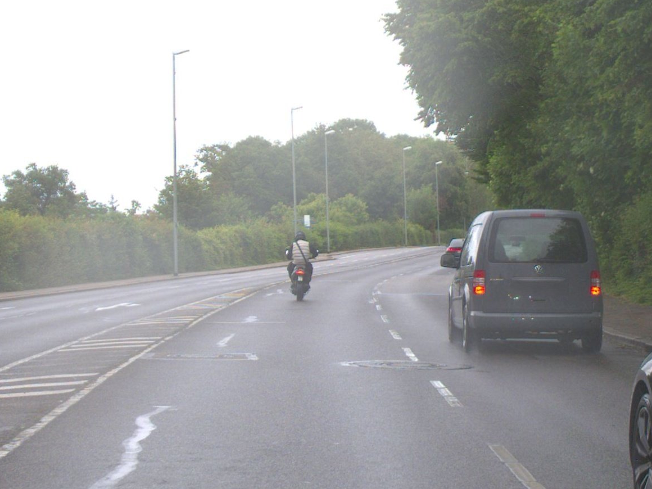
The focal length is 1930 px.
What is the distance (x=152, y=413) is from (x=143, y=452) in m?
2.59

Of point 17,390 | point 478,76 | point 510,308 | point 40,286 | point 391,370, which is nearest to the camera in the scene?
point 17,390

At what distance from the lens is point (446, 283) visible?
23727 millimetres

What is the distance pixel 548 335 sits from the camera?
78.0ft

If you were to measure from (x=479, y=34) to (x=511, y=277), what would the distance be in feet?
91.5

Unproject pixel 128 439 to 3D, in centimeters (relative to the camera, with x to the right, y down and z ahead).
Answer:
(-136, 133, 1319)

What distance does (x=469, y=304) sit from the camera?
26841mm

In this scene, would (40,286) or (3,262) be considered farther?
(3,262)

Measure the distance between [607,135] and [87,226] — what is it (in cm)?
3358

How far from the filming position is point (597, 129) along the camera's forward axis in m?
45.0

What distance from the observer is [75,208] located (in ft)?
233

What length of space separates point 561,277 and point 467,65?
2899 centimetres

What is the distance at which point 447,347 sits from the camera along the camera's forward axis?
23375 millimetres

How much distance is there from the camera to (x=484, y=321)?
24126mm

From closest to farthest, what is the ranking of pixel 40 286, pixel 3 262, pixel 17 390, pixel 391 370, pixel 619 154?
pixel 17 390 → pixel 391 370 → pixel 619 154 → pixel 40 286 → pixel 3 262

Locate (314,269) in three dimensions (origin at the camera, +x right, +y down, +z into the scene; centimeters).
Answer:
(-26, 58, 4494)

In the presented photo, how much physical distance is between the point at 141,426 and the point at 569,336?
13270 millimetres

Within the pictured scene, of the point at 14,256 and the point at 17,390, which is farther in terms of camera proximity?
the point at 14,256

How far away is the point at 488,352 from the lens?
22.1 meters

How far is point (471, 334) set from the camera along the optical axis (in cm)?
2377

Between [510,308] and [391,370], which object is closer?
[391,370]

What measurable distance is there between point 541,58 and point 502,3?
1.88 metres

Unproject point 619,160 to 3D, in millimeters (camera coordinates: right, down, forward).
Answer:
(6872, -1955, 45382)
